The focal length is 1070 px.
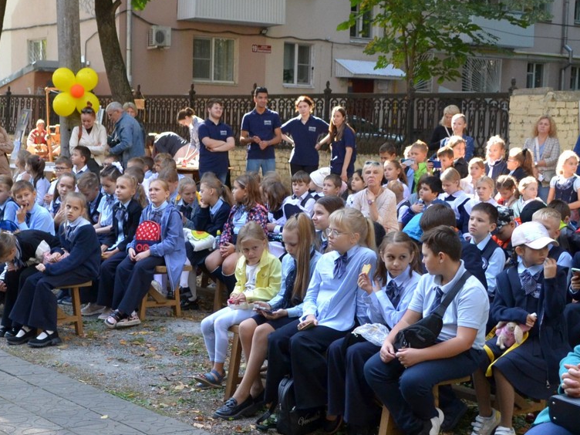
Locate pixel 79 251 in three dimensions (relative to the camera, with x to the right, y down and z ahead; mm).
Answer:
(-1933, 311, 9648)

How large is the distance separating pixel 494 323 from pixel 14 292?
4.65 meters

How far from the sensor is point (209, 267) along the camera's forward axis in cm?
1048

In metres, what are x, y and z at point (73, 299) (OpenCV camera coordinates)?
(-1.98, 0.75, 9.59)

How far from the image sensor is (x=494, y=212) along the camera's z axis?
7.52 meters

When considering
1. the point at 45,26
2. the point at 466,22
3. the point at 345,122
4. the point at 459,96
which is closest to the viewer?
the point at 345,122

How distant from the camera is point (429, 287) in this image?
6314 millimetres

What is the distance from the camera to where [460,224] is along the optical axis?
1007cm

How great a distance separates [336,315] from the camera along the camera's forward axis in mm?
6927

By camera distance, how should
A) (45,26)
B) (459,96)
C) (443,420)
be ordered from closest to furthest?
(443,420), (459,96), (45,26)

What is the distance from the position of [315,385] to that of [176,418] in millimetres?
1021

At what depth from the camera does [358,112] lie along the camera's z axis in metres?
18.9

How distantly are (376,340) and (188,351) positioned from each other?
305 cm

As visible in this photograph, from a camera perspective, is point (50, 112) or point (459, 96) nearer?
point (459, 96)

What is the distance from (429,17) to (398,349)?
19.3 metres

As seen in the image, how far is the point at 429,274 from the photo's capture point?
638 centimetres

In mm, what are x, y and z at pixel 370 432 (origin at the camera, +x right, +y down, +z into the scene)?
(495, 1323, 6571)

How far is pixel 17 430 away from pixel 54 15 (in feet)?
99.2

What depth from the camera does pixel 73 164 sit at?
13.8 m

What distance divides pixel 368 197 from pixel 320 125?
414 cm

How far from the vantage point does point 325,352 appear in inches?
266

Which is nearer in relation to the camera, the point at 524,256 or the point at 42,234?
the point at 524,256

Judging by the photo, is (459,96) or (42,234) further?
(459,96)
